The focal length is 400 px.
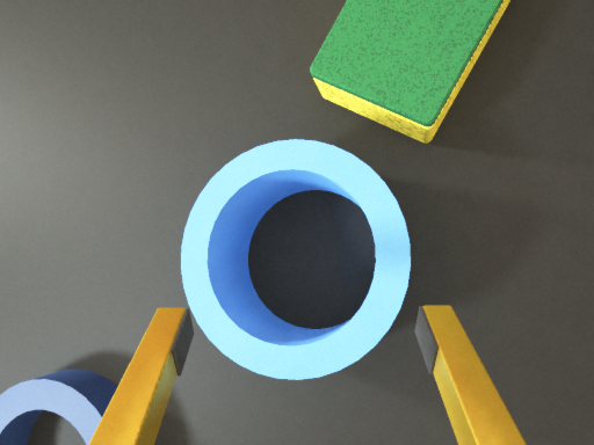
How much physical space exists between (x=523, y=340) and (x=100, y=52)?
310mm

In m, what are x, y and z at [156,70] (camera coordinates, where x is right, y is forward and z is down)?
(-0.092, 0.260, -0.100)

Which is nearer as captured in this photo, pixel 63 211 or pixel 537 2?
pixel 537 2

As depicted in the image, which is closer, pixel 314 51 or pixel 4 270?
pixel 314 51

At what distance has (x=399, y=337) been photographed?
201 mm

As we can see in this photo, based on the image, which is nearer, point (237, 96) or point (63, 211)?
point (237, 96)

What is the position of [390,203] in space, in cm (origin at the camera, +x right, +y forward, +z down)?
(3.8, 16.2, -0.8)

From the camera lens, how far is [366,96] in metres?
0.187

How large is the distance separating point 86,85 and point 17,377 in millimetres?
202

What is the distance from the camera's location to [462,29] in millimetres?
178

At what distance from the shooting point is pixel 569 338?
18.1cm

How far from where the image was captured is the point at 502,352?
0.615ft

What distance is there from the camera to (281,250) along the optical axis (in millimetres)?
223

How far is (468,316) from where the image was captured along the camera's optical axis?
0.193m

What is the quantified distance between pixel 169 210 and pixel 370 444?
17.2 cm

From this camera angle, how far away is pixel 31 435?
255mm
